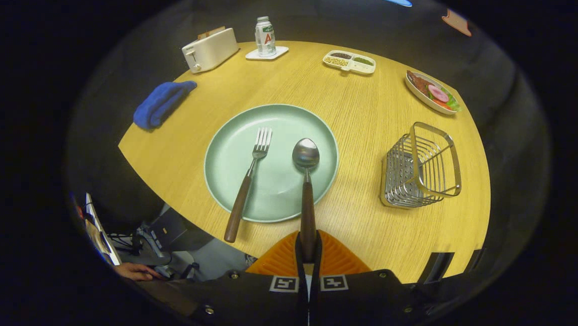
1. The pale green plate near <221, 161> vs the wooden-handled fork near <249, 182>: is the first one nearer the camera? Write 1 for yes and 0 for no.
0
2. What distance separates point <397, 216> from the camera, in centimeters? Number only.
19.8
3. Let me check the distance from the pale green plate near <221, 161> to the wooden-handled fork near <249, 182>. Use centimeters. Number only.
8.0
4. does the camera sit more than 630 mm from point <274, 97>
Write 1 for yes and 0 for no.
0
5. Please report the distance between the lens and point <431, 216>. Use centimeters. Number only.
18.4
